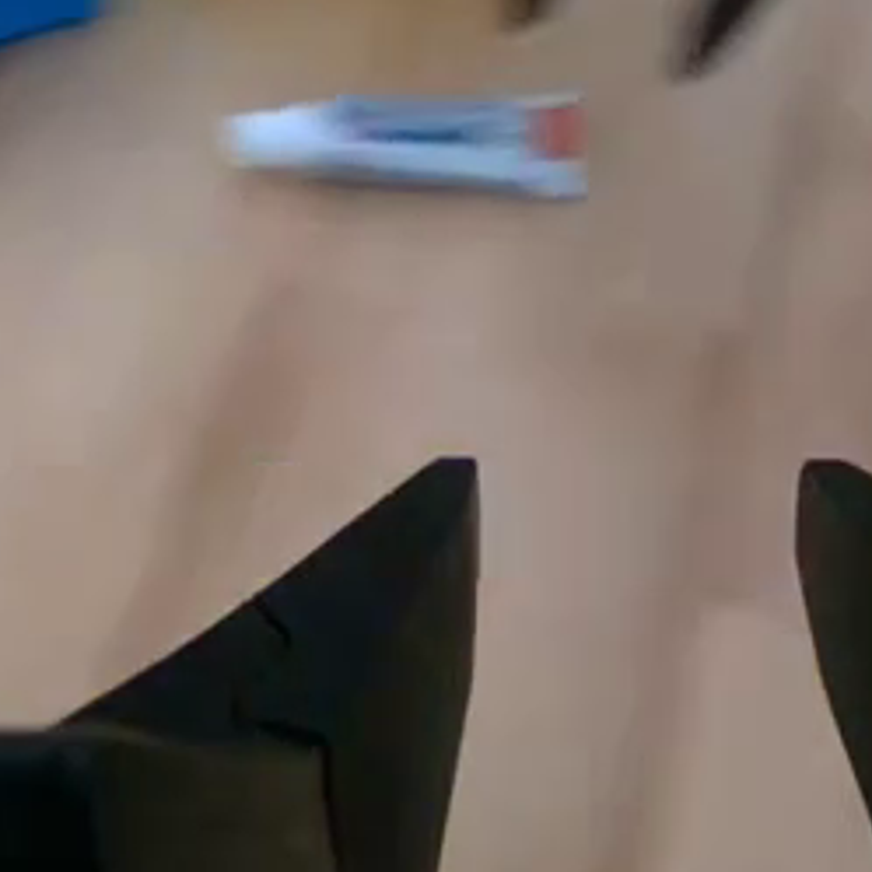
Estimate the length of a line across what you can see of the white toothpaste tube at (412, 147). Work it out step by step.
Physical size ≈ 10.6 cm
Edge pixels: (225, 147), (579, 147)
Size in the image = 579 − 225 = 354 px
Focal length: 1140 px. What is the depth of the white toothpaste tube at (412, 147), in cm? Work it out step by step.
Distance = focal length × physical size / size in the image = 1140 × 10.6 / 354 = 34.1 cm
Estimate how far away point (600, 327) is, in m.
0.328
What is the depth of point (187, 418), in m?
0.307
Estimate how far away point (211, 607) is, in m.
0.283
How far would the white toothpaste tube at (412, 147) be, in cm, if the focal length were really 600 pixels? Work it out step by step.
Distance = focal length × physical size / size in the image = 600 × 10.6 / 354 = 18.0 cm
